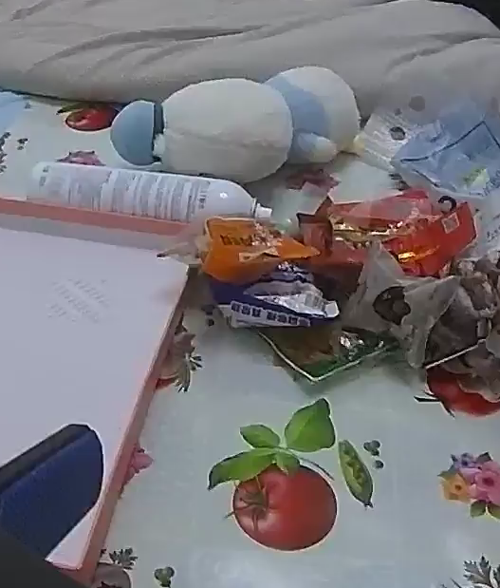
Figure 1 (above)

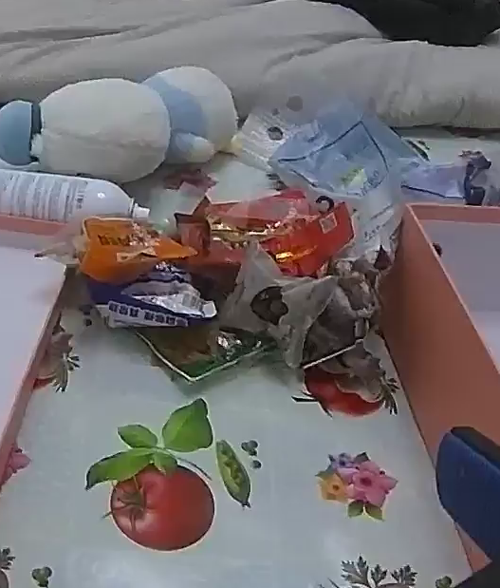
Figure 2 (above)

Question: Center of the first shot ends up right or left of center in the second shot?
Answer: left

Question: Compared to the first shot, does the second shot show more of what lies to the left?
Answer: no

